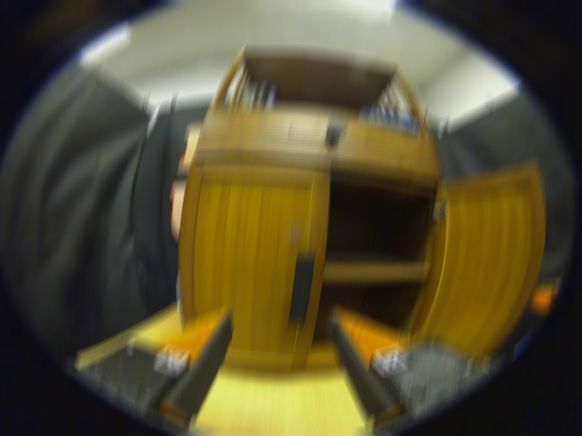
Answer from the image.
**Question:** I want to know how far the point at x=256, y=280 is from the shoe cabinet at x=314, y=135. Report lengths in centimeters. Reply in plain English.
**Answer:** In the real scene, the point at x=256, y=280 and the shoe cabinet at x=314, y=135 are separated by 32.5 centimetres, point to point.

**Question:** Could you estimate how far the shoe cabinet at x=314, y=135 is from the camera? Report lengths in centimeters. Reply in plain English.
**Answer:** From the lens, the shoe cabinet at x=314, y=135 is about 34.7 centimetres away.

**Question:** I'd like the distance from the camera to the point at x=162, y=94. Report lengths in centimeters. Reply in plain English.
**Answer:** The range from the camera to the point at x=162, y=94 is 90.7 centimetres.

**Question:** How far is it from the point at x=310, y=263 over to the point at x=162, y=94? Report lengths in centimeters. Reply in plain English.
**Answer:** The actual distance between the point at x=310, y=263 and the point at x=162, y=94 is close to 160.2 centimetres.

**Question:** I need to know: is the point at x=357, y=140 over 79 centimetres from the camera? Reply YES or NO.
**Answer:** NO

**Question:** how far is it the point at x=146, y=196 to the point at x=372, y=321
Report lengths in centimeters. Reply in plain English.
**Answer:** The estimated distance from the point at x=372, y=321 to the point at x=146, y=196 is 123.0 centimetres.

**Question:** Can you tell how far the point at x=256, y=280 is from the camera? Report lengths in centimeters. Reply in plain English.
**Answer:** Seen from the camera, the point at x=256, y=280 lies at a depth of 31.4 centimetres.

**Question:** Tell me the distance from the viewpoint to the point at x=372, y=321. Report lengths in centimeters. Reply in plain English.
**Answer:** In camera coordinates, the point at x=372, y=321 has a depth of 54.8 centimetres.

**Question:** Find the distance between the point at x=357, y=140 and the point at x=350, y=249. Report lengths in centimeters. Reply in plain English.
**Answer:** The distance separating the point at x=357, y=140 and the point at x=350, y=249 is roughly 44.9 centimetres.

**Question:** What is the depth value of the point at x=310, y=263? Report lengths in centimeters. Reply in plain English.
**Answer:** The camera is separated from the point at x=310, y=263 by 29.5 centimetres.

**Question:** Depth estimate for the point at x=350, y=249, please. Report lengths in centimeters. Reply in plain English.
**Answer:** The point at x=350, y=249 sits 67.0 centimetres from the camera.

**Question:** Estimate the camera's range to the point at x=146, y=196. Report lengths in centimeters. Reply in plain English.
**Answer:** The distance between the lens and the point at x=146, y=196 is 82.6 centimetres.

